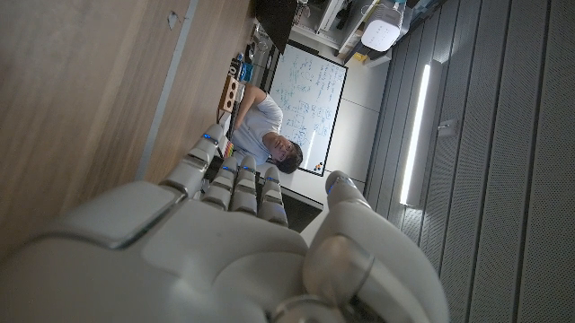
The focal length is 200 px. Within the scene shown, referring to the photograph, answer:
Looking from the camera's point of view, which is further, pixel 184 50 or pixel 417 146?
pixel 417 146

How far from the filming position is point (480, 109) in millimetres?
1372

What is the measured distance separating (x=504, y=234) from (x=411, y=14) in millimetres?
2108

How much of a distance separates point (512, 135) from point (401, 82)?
1349 millimetres

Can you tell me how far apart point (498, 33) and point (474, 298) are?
1615 mm

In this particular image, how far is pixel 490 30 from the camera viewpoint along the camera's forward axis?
1.442 meters

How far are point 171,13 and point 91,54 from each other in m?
0.109

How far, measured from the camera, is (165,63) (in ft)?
0.725

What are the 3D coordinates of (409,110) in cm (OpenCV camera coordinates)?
(128.7, -52.7, 204.0)

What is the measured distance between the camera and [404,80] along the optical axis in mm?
2238

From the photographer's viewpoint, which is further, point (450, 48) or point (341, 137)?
point (341, 137)

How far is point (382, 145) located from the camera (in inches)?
91.19

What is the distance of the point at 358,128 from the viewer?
2467 millimetres

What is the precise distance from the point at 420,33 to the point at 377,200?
1.750 meters

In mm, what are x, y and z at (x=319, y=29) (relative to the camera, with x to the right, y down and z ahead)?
(400, -1423, 2231)

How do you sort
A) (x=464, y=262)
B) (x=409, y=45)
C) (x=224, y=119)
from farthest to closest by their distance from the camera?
(x=409, y=45) > (x=464, y=262) > (x=224, y=119)

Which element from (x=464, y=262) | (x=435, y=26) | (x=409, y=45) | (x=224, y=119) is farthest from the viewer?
(x=409, y=45)

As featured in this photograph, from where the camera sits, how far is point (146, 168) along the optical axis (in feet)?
0.794

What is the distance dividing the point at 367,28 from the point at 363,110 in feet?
2.933

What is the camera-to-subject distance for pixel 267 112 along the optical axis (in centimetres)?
137.6

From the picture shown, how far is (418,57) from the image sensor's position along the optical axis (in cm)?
211.9

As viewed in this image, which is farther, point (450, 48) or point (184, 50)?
point (450, 48)

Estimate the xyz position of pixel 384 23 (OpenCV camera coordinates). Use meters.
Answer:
(0.865, -1.136, 1.714)
